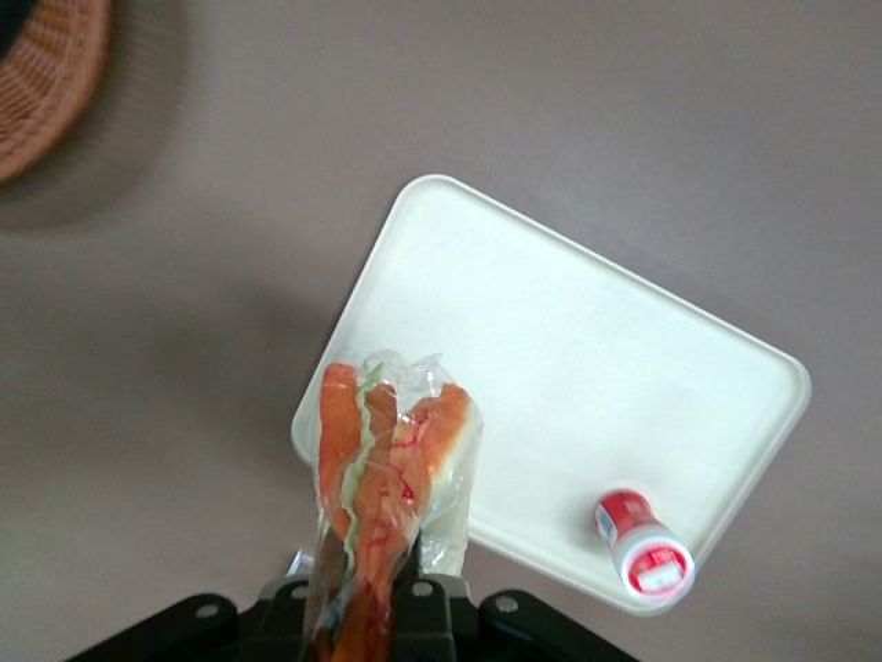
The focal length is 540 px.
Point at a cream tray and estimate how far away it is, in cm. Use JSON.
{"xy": [579, 346], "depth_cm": 44.2}
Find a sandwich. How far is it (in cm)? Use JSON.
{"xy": [389, 461], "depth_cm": 15.0}
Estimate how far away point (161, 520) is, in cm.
47.8
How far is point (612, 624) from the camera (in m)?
0.49
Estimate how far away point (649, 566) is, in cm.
39.5
